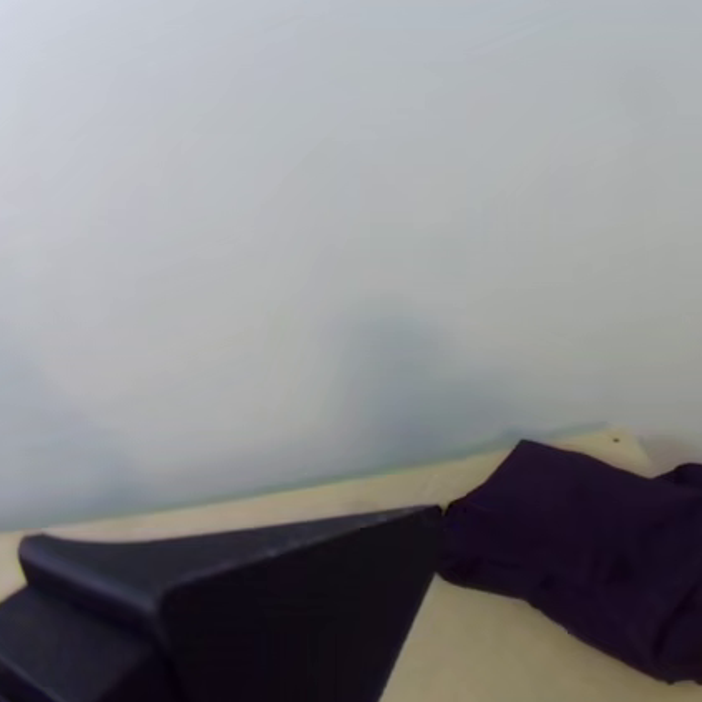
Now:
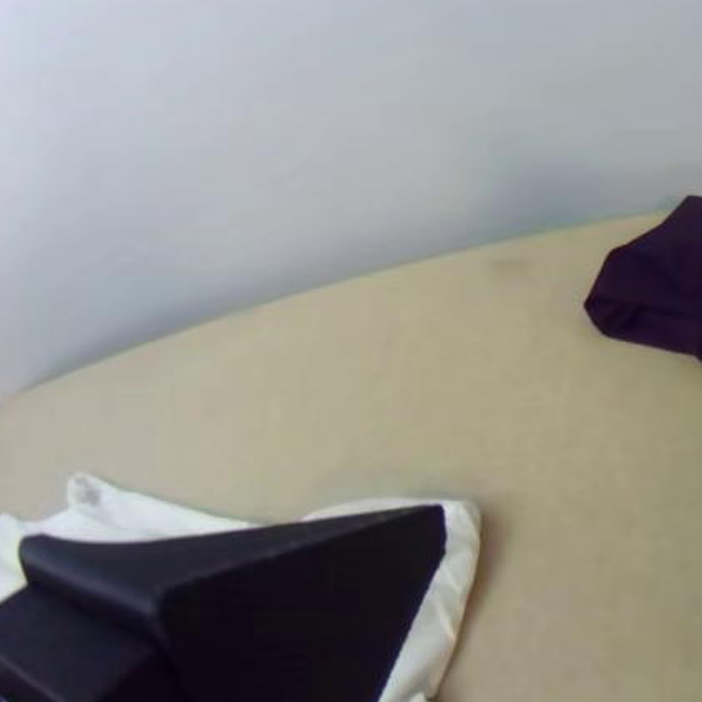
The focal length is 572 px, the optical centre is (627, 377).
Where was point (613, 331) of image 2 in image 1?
[455, 578]
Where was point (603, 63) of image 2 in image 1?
[444, 310]
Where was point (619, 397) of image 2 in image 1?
[464, 641]
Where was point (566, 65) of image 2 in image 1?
[410, 311]
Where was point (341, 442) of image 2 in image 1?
hidden
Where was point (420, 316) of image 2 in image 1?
hidden
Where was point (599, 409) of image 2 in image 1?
[447, 652]
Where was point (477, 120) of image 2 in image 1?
[328, 361]
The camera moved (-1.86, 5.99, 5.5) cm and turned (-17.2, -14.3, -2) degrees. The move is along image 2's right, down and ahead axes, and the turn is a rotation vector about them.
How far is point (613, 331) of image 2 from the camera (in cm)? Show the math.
In image 1: (455, 578)
Lens distortion: too large to triangulate
Depth by eye ≈ 45.3 cm
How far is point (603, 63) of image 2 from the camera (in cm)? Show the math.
In image 1: (444, 310)
Lens distortion: too large to triangulate
Depth by eye ≈ 49.1 cm
